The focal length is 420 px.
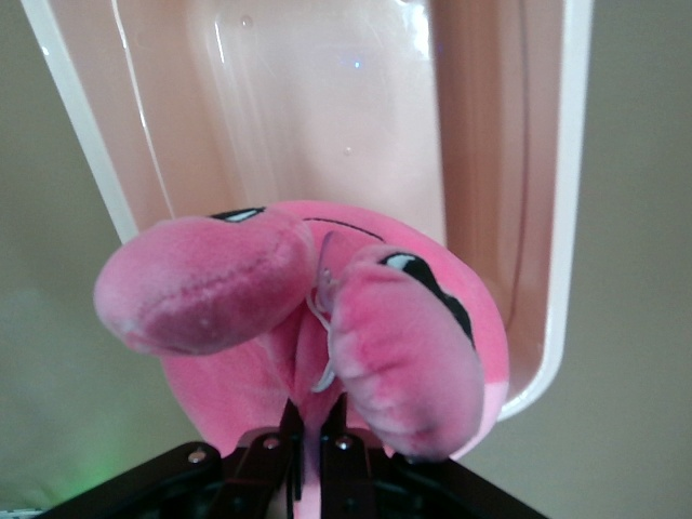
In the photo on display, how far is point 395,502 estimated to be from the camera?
0.108m

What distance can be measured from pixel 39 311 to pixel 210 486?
41.0 cm

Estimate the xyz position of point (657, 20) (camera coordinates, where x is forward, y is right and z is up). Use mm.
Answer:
(296, 220, 172)

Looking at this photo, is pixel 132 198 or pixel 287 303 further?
pixel 132 198

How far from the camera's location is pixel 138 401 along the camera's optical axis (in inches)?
18.34

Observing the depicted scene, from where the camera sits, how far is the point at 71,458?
20.16 inches

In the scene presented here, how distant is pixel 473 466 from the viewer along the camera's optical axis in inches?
20.12

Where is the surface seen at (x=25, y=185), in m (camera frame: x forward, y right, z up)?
(0.354, -0.277, 0.065)

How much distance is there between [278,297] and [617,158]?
0.341m

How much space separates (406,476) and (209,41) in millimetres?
309

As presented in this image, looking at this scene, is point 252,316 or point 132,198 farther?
point 132,198

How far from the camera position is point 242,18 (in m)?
0.295

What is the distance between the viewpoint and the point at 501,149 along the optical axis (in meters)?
0.282

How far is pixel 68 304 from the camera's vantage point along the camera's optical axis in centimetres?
40.8

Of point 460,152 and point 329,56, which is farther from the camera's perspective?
point 460,152

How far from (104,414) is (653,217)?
59.9 centimetres

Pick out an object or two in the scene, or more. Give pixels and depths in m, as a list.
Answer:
- toy [249,378]: 0.142 m

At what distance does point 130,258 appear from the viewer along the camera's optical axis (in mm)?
109
